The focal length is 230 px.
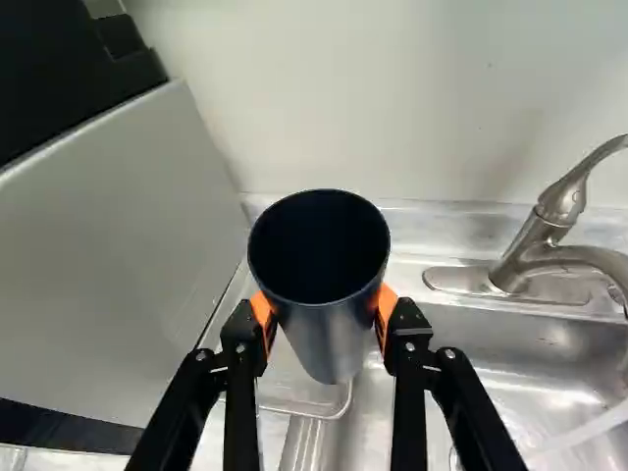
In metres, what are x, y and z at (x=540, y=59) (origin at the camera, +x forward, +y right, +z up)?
(0.267, 0.259, 0.221)

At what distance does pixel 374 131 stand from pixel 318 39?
0.14 m

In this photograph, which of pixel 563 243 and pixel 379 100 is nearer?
pixel 379 100

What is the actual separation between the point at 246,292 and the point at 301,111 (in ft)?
1.09

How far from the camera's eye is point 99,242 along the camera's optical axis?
0.719 ft

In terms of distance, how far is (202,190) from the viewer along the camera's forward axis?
347 millimetres

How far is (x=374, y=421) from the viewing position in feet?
1.51

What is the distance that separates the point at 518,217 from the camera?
1.308ft

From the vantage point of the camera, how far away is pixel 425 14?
0.855 feet

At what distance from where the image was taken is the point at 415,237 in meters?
0.47

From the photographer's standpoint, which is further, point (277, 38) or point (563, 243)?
point (563, 243)

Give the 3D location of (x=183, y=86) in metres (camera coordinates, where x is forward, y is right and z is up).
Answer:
(0.296, -0.179, 0.203)

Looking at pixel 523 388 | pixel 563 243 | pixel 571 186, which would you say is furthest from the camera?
pixel 523 388

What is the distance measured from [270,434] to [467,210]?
1.513ft

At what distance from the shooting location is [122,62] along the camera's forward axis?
0.23 m

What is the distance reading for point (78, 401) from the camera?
0.677 feet

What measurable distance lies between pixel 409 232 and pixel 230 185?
347 mm

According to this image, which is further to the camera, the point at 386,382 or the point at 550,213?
the point at 386,382

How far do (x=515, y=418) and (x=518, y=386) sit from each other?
0.06 meters

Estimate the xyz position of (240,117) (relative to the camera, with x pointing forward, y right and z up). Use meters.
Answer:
(0.394, -0.138, 0.216)

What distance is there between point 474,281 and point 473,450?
382 millimetres

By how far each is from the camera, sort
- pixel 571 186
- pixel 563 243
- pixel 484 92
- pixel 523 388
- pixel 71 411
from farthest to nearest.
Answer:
pixel 523 388, pixel 563 243, pixel 484 92, pixel 571 186, pixel 71 411

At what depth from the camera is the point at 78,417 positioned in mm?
211
